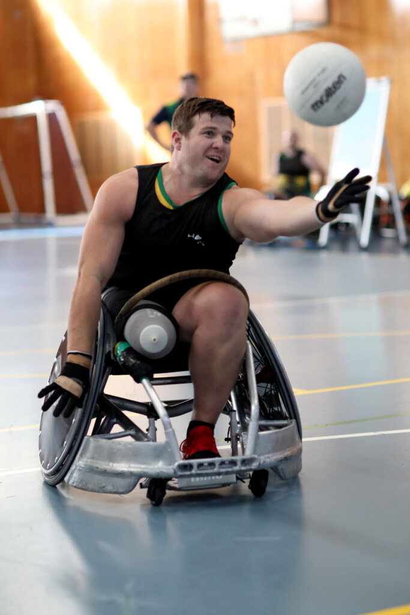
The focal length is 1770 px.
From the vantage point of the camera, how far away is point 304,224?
4918 mm

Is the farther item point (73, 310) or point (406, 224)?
point (406, 224)

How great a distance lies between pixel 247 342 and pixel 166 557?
1.32 metres

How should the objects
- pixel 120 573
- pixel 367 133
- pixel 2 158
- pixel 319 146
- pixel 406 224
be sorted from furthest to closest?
pixel 2 158 > pixel 319 146 > pixel 406 224 > pixel 367 133 > pixel 120 573

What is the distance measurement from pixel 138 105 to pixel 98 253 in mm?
35370

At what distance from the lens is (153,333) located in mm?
5336

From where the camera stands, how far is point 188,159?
227 inches

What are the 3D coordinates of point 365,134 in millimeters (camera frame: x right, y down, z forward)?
(2102, -2263, 23156)

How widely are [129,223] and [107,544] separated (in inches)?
58.3

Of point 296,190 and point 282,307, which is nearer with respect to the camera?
point 282,307

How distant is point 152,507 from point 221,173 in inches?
46.7

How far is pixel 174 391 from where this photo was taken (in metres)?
8.56

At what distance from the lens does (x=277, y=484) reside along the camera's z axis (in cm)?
563

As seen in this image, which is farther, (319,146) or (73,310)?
(319,146)

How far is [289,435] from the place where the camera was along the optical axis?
5.63 meters

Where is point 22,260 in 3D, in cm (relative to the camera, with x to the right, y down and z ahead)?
(-228, -59, 2217)

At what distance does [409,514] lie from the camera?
16.4 feet

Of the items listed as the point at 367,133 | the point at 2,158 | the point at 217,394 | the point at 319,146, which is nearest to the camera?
the point at 217,394

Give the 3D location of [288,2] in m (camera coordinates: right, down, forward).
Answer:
(1.62, -5.92, 34.37)

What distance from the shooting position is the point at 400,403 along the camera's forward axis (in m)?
7.73

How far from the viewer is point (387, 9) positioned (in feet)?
104

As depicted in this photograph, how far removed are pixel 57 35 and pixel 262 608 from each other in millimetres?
40607

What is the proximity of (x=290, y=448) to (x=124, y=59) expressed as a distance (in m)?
35.9
